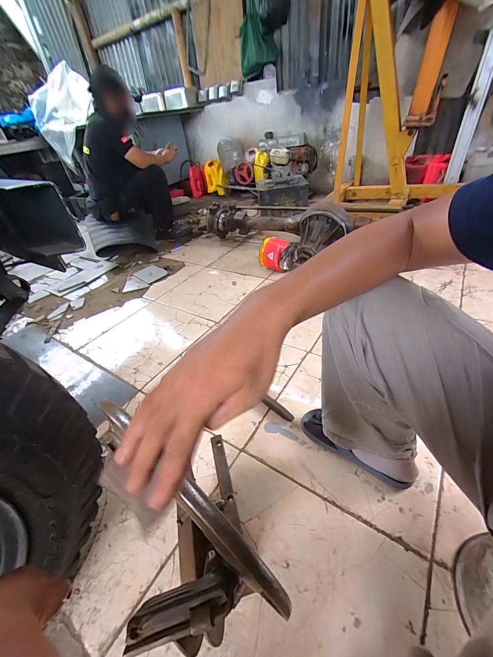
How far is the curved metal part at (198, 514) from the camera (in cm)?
22.7
